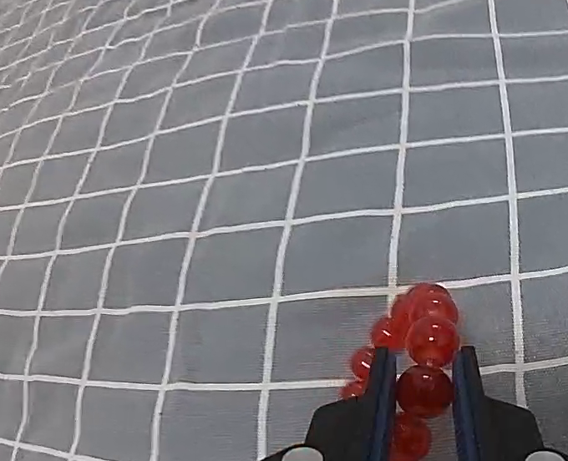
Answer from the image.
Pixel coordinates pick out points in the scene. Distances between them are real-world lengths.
### Distance between the point at (298, 97) and the point at (275, 320) please
Close to 12.5 centimeters.

### Tell me if the point at (174, 126) is nearer to the camera than 52 centimeters. Answer yes or no.
Yes.

### Calculate the distance from the point at (281, 238) to the point at (123, 368).
Estimated: 9.5 centimeters.

### Give me the depth of the point at (123, 368).
Estimated at 22.5 centimeters.

